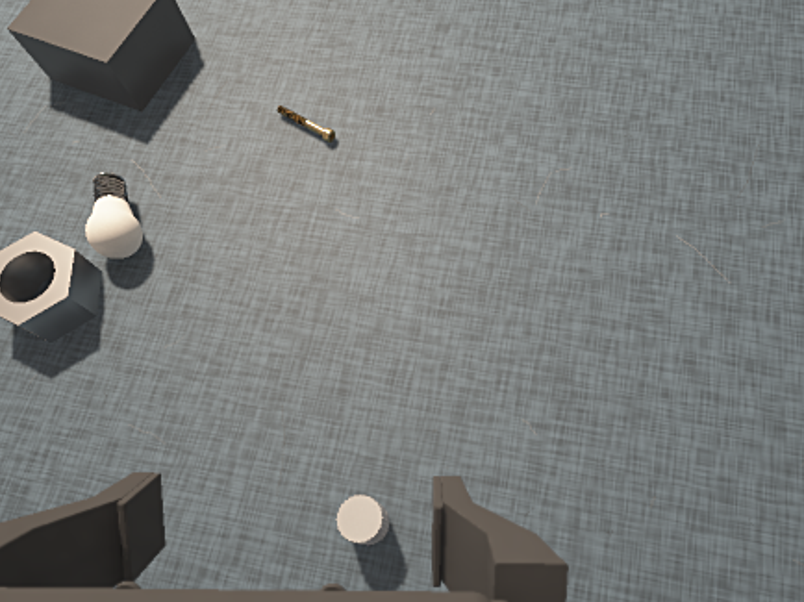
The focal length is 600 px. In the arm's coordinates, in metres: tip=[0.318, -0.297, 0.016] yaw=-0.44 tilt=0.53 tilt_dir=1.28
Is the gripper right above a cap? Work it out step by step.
Cap: pixel (362, 519)
Spot straight below the gripper: (345, 527)
Gap right in the image ~ 0.005 m
Gap up in the image ~ 0.003 m
Image right, in the arm's axes = (cos(yaw), sin(yaw)) = (cos(-0.44), sin(-0.44)) = (0.905, -0.426)
Image up, in the arm's axes = (-sin(yaw), cos(yaw)) = (0.426, 0.905)
Move = gap right * image right + gap up * image up = 0.005 * (0.905, -0.426) + 0.003 * (0.426, 0.905) = (0.006, 0.001) m
New position = tip + move = (0.318, -0.297) + (0.006, 0.001) = (0.324, -0.296) m
Length of the move = sqrt(0.006**2 + 0.001**2) = 0.006 m
Lined up (within 0.02 m)? 0.006 < 0.02, so yes
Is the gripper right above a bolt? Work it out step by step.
Bolt: pixel (308, 125)
Spot straight below the gripper: (345, 527)
Gap right in the image ~ -0.032 m
Gap up in the image ~ 0.190 m
Image right, in the arm's axes = (cos(yaw), sin(yaw)) = (cos(-0.44), sin(-0.44)) = (0.905, -0.426)
Image up, in the arm's axes = (-sin(yaw), cos(yaw)) = (0.426, 0.905)
Move = gap right * image right + gap up * image up = -0.032 * (0.905, -0.426) + 0.190 * (0.426, 0.905) = (0.052, 0.186) m
New position = tip + move = (0.318, -0.297) + (0.052, 0.186) = (0.370, -0.111) m
Length of the move = sqrt(0.052**2 + 0.186**2) = 0.193 m
Lined up (within 0.02 m)? 0.193 >= 0.02, so no
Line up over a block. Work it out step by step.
Block: pixel (104, 32)
Spot straight below the gripper: (345, 527)
Gap right in the image ~ -0.125 m
Gap up in the image ~ 0.225 m
Image right, in the arm's axes = (cos(yaw), sin(yaw)) = (cos(-0.44), sin(-0.44)) = (0.905, -0.426)
Image up, in the arm's axes = (-sin(yaw), cos(yaw)) = (0.426, 0.905)
Move = gap right * image right + gap up * image up = -0.125 * (0.905, -0.426) + 0.225 * (0.426, 0.905) = (-0.017, 0.257) m
New position = tip + move = (0.318, -0.297) + (-0.017, 0.257) = (0.301, -0.040) m
Length of the move = sqrt((-0.017)**2 + 0.257**2) = 0.258 m
Already lined up (within 0.02 m)? 0.258 >= 0.02, so no
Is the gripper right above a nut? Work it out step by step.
Nut: pixel (26, 276)
Spot straight below the gripper: (345, 527)
Gap right in the image ~ -0.152 m
Gap up in the image ~ 0.109 m
Image right, in the arm's axes = (cos(yaw), sin(yaw)) = (cos(-0.44), sin(-0.44)) = (0.905, -0.426)
Image up, in the arm's axes = (-sin(yaw), cos(yaw)) = (0.426, 0.905)
Move = gap right * image right + gap up * image up = -0.152 * (0.905, -0.426) + 0.109 * (0.426, 0.905) = (-0.091, 0.163) m
New position = tip + move = (0.318, -0.297) + (-0.091, 0.163) = (0.227, -0.134) m
Length of the move = sqrt((-0.091)**2 + 0.163**2) = 0.187 m
Lined up (within 0.02 m)? 0.187 >= 0.02, so no
